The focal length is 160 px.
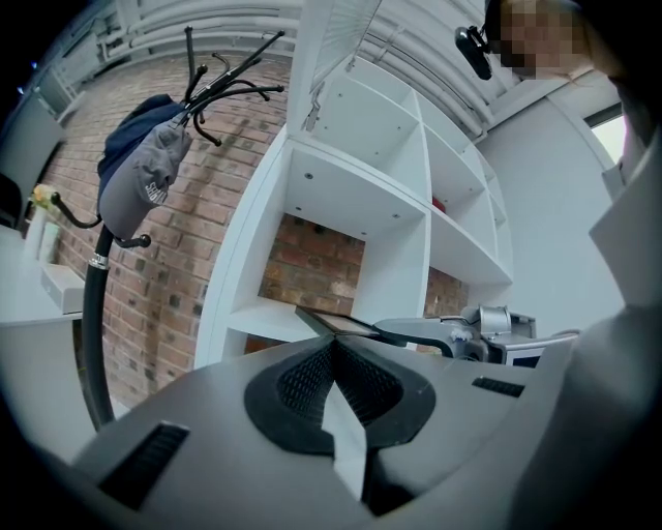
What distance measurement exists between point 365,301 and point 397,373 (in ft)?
1.141

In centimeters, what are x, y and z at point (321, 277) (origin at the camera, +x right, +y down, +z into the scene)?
(-3.3, 5.1, 52.4)

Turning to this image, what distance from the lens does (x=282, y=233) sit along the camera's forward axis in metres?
0.499

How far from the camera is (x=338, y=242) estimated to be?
559mm

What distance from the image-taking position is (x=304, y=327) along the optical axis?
0.193 metres

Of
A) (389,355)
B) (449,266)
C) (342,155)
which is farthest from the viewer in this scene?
(449,266)

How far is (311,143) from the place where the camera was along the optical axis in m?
0.210

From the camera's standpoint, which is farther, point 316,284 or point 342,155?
point 316,284

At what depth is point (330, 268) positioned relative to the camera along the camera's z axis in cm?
53.9

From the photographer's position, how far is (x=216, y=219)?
437 millimetres

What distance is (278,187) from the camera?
219 millimetres

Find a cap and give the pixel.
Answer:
(140, 177)

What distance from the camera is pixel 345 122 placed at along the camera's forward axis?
421mm

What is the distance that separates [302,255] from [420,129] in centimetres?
54.2

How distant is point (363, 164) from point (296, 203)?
0.620 feet

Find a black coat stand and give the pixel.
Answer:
(98, 312)

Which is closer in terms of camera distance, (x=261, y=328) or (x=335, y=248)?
(x=261, y=328)

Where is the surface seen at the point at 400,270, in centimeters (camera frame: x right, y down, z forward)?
(14.4, 1.6, 30.7)

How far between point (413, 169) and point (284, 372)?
0.472 metres
